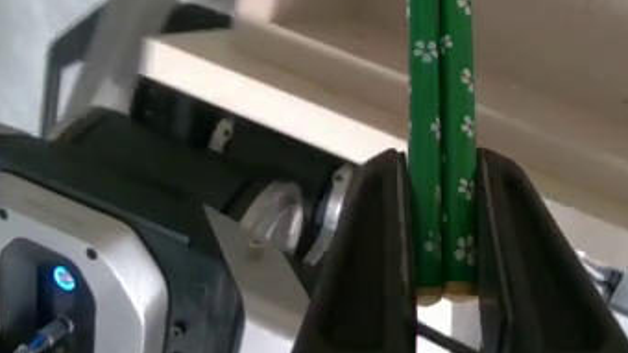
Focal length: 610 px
Camera-to-point at (579, 43) range?
[A] 1418 mm
[B] 900 mm
[C] 571 mm
[D] 362 mm
[D]
the point at (503, 34) further than 180 mm from cam
[A] No
[B] Yes
[B]
How far does the point at (621, 17) lie from the point of view of this shot?
[A] 788 mm
[B] 1181 mm
[C] 351 mm
[D] 526 mm
[C]
Checking: how far is the point at (503, 34) from the point at (621, 17)?
[A] 111 mm
[B] 72 mm
[B]
From this vantage point, how far off is the point at (366, 17)?
[A] 214 mm
[B] 396 mm
[B]
Check if the point at (283, 111) is closer to camera than the point at (523, 84).
[A] Yes
[B] No
[A]
how far apart the point at (366, 17) and the point at (516, 12)
[A] 64 mm
[B] 43 mm
[C] 145 mm
[D] 96 mm
[D]
